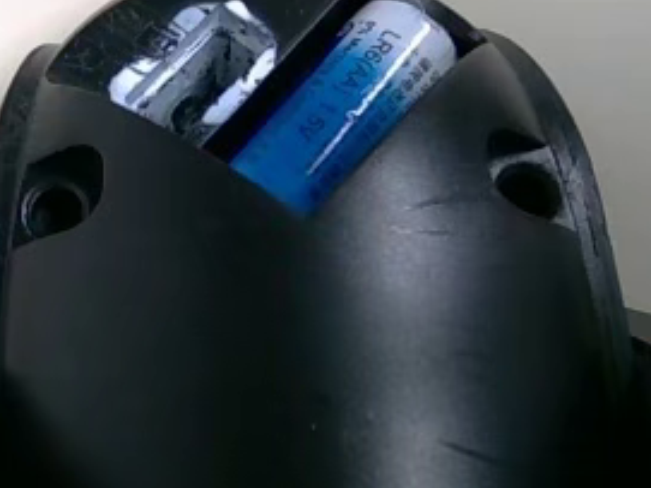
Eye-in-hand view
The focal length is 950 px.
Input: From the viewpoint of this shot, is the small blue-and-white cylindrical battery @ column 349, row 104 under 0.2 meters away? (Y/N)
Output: Y
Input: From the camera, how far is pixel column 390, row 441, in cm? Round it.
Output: 8 centimeters
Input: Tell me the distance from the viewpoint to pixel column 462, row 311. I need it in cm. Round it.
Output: 8 centimeters
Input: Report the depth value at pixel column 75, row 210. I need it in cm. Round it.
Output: 9 centimeters
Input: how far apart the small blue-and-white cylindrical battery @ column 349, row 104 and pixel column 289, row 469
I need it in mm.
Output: 34 millimeters
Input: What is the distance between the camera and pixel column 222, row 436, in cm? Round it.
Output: 8 centimeters
